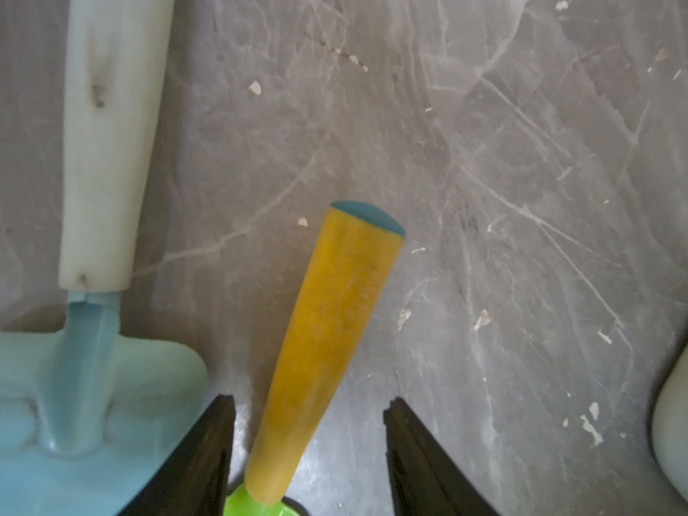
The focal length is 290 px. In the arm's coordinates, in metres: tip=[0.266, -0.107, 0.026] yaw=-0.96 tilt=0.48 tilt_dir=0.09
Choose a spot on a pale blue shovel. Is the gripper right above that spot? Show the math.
Pale blue shovel: at (81, 380)
Where the gripper would land: (303, 413)
Error right in the image ≈ -0.067 m
Error up in the image ≈ 0.015 m
Image right, in the arm's axes = (cos(yaw), sin(yaw)) = (cos(-0.96), sin(-0.96)) = (0.574, -0.819)
Image up, in the arm's axes = (-sin(yaw), cos(yaw)) = (0.819, 0.574)
Move = error right · image right + error up · image up = -0.067 · (0.574, -0.819) + 0.015 · (0.819, 0.574) = (-0.026, 0.063) m
Goal = tip + move = (0.266, -0.107) + (-0.026, 0.063) = (0.240, -0.044) m
Distance to move = √((-0.026)² + 0.063²) = 0.068 m
Lined up (within 0.02 m)? 0.068 ≥ 0.02, so no
